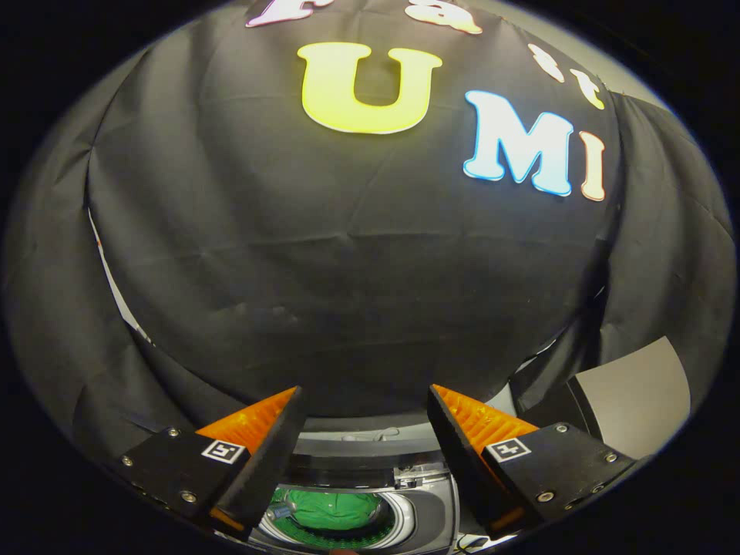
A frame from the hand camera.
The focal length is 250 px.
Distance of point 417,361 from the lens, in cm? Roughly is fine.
About 83 centimetres
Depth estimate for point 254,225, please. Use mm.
About 501 millimetres
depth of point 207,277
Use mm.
About 498 millimetres
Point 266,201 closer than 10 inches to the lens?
Nope
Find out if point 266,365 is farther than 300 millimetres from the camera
Yep
